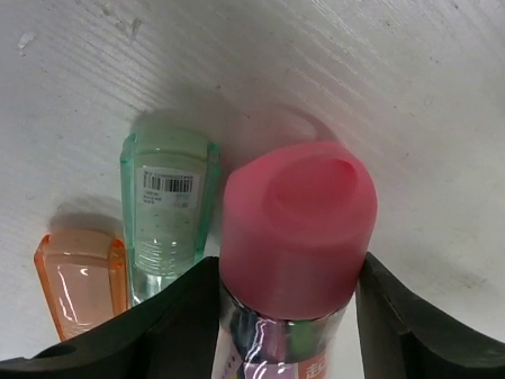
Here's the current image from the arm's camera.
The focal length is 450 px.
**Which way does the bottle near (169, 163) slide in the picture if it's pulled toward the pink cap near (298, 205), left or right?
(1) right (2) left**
1

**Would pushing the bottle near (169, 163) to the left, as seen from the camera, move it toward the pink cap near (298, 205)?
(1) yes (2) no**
2

